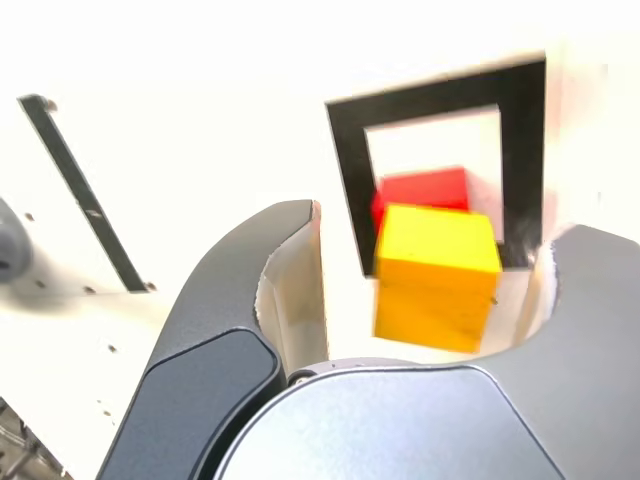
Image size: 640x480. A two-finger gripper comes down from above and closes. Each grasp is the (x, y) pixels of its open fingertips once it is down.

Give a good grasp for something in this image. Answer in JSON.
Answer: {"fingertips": [[357, 250], [508, 272]]}

